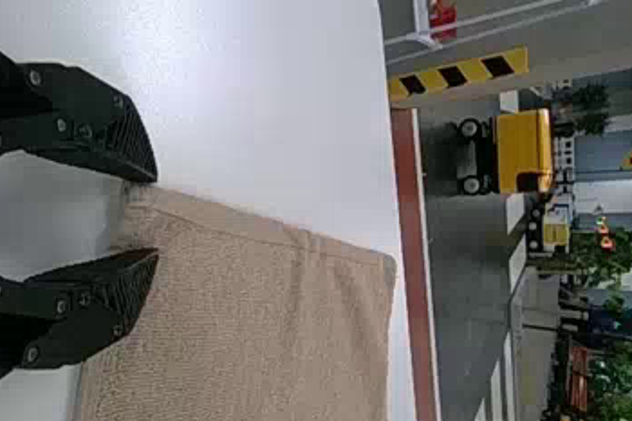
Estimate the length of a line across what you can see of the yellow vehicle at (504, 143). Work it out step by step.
Real size ≈ 70.0 cm
Endpoints: (503, 114), (506, 191)
Apparent size = √((506 - 503)² + (191 - 114)²) = 77 px
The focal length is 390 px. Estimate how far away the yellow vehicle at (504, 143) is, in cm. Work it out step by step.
Distance = focal length · real size / apparent size = 390 · 70.0 / 77 = 354.5 cm
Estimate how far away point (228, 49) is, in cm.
27.2
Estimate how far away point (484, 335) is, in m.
4.493
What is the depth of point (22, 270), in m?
0.181
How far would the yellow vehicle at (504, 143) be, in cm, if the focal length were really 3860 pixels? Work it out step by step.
Distance = focal length · real size / apparent size = 3860 · 70.0 / 77 = 3509.1 cm
